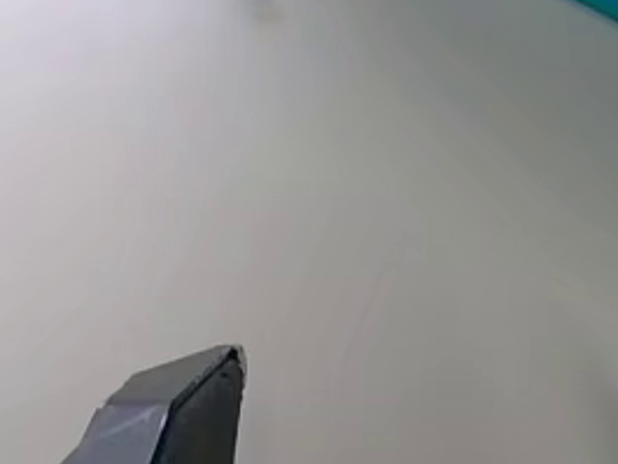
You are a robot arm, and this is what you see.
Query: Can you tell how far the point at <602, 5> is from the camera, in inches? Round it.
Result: Its depth is about 8 inches.
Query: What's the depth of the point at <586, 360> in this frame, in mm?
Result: Roughly 131 millimetres from the viewpoint.
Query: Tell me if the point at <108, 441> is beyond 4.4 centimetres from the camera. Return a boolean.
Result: true
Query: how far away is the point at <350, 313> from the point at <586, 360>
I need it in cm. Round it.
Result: ~4 centimetres
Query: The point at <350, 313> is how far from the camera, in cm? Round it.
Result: Close to 14 centimetres.
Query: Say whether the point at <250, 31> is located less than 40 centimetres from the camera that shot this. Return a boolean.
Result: true
